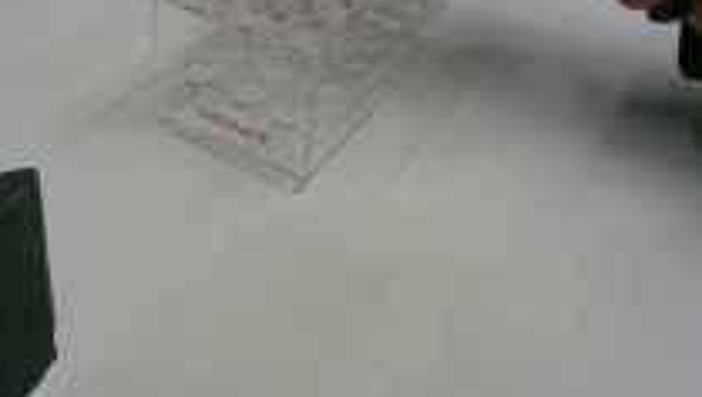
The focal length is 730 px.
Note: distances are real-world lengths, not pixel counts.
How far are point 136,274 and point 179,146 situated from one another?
78mm

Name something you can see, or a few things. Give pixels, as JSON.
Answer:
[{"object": "clear plastic rack", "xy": [273, 112]}]

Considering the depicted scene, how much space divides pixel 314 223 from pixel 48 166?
0.389ft

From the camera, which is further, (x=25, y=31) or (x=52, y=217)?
(x=25, y=31)

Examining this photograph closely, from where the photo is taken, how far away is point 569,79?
16.48 inches

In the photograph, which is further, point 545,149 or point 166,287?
point 545,149

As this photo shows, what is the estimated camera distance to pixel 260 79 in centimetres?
32.8

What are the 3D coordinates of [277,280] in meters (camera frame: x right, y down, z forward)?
(-0.029, 0.032, 0.284)

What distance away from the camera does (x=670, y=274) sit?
12.35 inches

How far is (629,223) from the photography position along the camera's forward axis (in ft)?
1.097

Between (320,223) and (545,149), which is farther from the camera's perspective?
(545,149)

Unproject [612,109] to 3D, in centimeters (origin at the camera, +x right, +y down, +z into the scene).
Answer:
(14.3, -4.9, 40.1)

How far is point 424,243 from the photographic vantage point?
0.309 m

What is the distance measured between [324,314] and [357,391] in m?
0.034

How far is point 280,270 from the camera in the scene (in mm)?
288

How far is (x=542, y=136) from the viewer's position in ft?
1.232

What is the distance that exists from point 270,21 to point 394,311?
4.82 inches

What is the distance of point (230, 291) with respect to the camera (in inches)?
10.91
